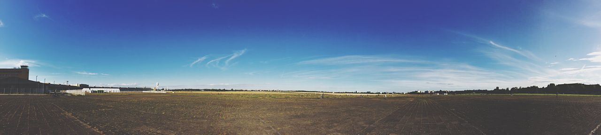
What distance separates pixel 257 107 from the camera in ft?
90.0

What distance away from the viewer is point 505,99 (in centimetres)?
5394

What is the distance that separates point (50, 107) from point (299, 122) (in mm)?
26104

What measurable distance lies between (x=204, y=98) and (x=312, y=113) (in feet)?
133

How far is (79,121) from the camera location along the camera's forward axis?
15.1 metres

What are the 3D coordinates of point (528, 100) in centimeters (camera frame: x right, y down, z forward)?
(4190, 613, 4803)

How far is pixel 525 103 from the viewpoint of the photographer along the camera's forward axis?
37.4 meters

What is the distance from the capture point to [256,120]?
16031 millimetres

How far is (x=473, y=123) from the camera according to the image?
48.6ft

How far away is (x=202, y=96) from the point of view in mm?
71625

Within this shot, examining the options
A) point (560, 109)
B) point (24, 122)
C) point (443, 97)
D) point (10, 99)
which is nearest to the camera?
point (24, 122)

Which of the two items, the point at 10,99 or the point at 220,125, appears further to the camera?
the point at 10,99

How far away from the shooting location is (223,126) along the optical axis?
1348 cm

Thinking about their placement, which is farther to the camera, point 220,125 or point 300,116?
point 300,116

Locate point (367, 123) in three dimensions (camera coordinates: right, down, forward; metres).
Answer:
(3.75, 3.16, 14.65)

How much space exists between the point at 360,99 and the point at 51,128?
54.7 meters

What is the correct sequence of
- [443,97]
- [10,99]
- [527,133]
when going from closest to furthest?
[527,133] < [10,99] < [443,97]

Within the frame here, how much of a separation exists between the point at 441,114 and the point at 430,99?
4466 centimetres

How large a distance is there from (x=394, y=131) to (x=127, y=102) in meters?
36.7

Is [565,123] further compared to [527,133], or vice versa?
[565,123]

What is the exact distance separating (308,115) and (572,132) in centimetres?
1420

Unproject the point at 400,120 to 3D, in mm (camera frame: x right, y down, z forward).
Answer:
(6221, 3293, 16219)

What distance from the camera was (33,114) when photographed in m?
18.7
